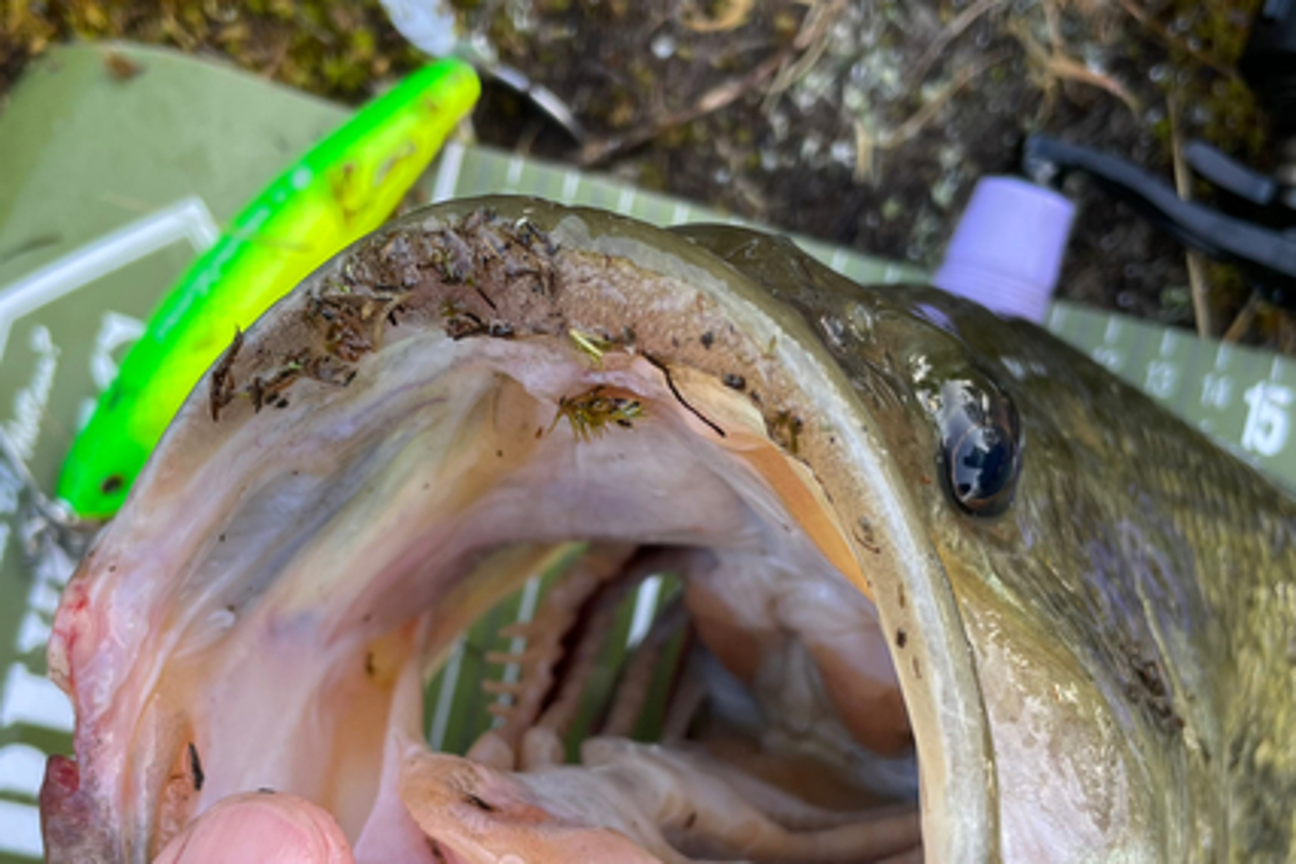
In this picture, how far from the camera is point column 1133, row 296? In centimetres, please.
30.0 centimetres.

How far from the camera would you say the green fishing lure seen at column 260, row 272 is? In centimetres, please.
25.0 centimetres.

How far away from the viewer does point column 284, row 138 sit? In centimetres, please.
27.6 centimetres.

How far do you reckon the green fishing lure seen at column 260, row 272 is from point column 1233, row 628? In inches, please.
5.0 inches.

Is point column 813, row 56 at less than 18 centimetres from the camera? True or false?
False.

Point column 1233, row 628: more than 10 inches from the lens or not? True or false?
False.

